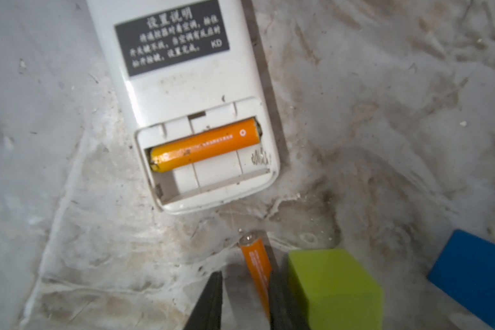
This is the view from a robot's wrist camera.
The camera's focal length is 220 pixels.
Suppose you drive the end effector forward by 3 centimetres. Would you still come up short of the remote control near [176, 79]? no
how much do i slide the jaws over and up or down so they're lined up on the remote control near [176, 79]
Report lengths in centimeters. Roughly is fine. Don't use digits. two centimetres to the left and eight centimetres up
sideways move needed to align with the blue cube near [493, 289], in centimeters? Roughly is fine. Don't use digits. ten centimetres to the right
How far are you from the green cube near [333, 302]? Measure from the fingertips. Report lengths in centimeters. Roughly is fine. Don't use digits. four centimetres
